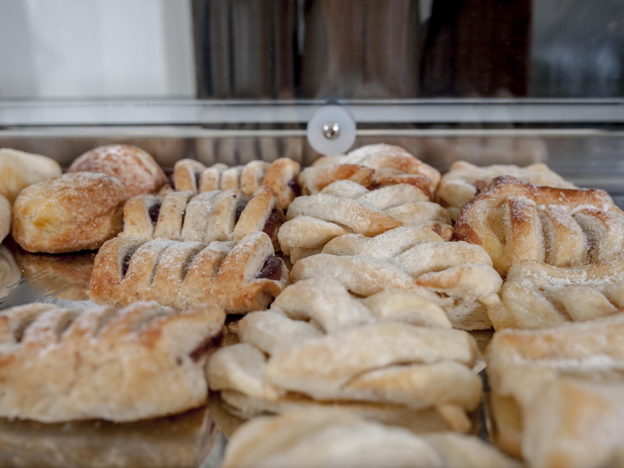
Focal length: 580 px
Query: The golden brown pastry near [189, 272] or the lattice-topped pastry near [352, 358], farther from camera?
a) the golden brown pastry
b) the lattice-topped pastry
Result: a
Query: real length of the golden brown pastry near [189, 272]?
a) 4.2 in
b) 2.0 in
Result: a
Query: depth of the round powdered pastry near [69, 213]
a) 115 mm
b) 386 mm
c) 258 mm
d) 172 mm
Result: b
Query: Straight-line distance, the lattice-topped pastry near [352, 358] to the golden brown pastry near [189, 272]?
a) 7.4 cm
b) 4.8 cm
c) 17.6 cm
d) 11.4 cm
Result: d
